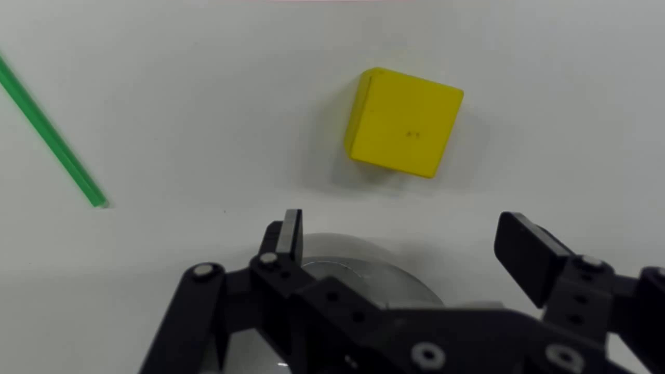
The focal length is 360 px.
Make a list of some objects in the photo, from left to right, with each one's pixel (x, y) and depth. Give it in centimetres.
1. green stick: [55, 137], 23.3 cm
2. yellow cube: [399, 121], 18.7 cm

